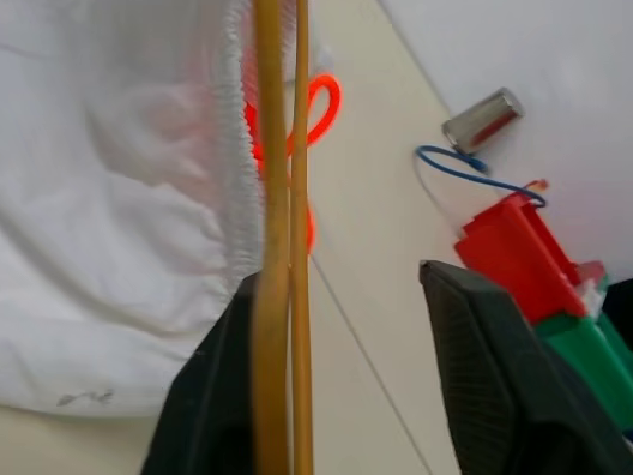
How far from the camera would you say the spot at pixel (562,382) is? Give it in centimeters.
6.1 cm.

How much more distant than the spot at pixel (110,299) is the spot at pixel (438,187)? Give it in centimeters.
32.3 cm.

The spot at pixel (450,308) or the spot at pixel (12,277), which one's closer?
The spot at pixel (450,308).

